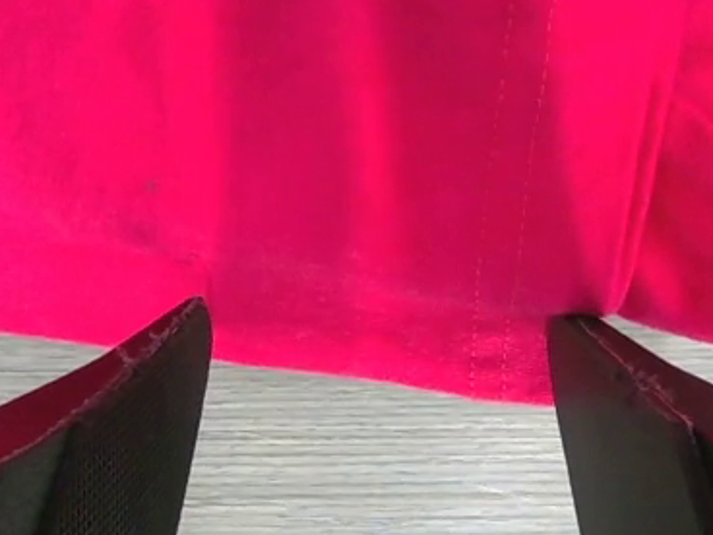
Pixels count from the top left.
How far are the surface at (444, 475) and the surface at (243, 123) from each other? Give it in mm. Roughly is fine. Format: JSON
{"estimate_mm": 95}

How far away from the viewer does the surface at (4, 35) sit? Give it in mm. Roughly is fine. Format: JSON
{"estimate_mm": 125}

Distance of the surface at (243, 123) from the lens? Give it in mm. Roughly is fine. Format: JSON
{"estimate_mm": 128}

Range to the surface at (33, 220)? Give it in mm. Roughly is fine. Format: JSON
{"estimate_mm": 145}

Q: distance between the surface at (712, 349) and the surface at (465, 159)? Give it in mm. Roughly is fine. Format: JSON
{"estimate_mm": 71}

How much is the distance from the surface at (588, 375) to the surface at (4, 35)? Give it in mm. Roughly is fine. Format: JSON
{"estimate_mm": 109}

